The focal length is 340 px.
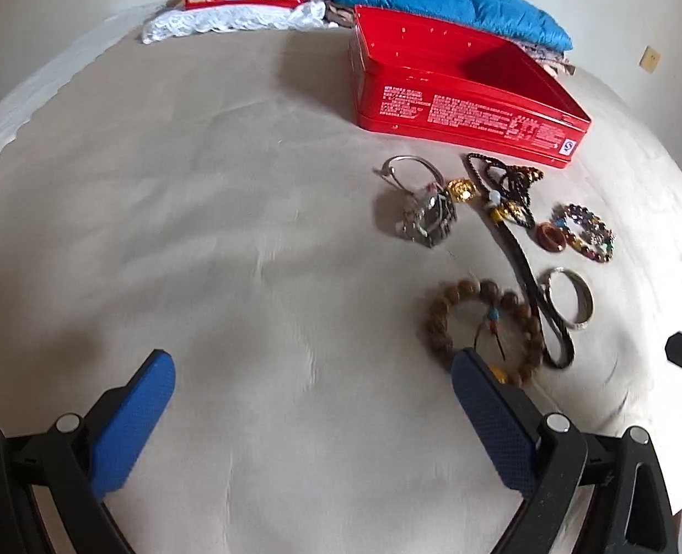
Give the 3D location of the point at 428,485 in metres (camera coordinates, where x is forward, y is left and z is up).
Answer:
(0.140, -0.045, -0.103)

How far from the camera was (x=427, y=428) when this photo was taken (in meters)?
0.157

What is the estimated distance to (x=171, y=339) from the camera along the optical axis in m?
0.163

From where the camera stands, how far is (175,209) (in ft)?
0.686

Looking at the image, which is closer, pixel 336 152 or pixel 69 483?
pixel 69 483

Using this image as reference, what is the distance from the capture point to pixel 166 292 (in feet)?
0.579

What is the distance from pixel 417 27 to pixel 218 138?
1.098ft

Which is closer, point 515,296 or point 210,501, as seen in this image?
point 210,501

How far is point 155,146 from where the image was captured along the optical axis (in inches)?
9.53

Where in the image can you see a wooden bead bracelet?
(482, 331)

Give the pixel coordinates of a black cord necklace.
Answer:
[529, 273]

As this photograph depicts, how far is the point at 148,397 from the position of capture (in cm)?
8.4

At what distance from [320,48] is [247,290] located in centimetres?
37.7

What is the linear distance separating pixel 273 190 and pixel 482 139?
203 mm

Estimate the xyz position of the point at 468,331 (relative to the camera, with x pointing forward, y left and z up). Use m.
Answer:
(0.188, -0.075, -0.032)

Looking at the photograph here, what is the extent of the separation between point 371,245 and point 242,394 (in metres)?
0.118

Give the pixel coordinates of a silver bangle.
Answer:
(567,298)

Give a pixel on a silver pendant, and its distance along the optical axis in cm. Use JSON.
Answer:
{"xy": [427, 218], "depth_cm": 21.5}

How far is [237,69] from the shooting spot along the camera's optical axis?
329mm

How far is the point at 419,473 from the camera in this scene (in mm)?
144

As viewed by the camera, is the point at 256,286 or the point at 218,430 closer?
the point at 218,430

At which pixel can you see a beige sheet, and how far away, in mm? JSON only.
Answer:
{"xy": [203, 229], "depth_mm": 203}
